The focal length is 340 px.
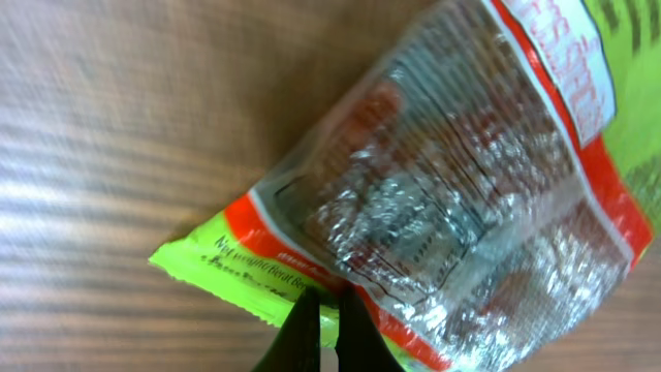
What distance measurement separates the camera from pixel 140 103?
74mm

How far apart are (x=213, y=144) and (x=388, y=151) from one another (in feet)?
0.142

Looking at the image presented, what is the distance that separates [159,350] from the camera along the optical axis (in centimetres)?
10.8

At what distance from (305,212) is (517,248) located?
6.9 centimetres

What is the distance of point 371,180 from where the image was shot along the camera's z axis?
0.084 meters

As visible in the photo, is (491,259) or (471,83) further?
(491,259)

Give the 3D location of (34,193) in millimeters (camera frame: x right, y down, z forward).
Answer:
(-68, 2, 76)

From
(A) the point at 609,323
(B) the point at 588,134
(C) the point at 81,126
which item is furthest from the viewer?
(A) the point at 609,323

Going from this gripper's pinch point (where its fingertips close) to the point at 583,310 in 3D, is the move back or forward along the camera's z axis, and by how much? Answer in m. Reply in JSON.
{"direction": "forward", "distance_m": 0.028}

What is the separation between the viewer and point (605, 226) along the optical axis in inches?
4.37

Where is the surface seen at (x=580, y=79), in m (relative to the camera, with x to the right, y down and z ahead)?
(0.067, -0.029, 0.089)

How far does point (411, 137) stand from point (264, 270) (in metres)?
0.051

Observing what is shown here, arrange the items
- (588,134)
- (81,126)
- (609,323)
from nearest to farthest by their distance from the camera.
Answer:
(81,126) → (588,134) → (609,323)

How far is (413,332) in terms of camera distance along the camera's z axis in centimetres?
10.5

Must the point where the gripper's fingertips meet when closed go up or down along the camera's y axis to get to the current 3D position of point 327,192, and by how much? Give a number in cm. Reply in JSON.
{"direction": "up", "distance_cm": 3.2}

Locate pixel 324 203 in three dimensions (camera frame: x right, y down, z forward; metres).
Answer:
(-0.002, 0.004, 0.084)

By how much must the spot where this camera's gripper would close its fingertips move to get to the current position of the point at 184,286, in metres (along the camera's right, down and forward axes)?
(-0.043, -0.004, 0.004)

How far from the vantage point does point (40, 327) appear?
0.092 m

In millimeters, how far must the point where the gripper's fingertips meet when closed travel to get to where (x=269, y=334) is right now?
37

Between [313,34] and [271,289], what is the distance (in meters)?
0.066

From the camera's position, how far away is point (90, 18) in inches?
2.56

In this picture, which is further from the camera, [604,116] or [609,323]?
[609,323]

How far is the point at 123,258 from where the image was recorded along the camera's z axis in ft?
0.293

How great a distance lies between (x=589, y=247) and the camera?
0.112 meters

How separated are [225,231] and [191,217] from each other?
0.012 metres

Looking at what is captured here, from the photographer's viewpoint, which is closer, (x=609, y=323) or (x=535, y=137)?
(x=535, y=137)

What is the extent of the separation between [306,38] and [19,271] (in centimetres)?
9.1
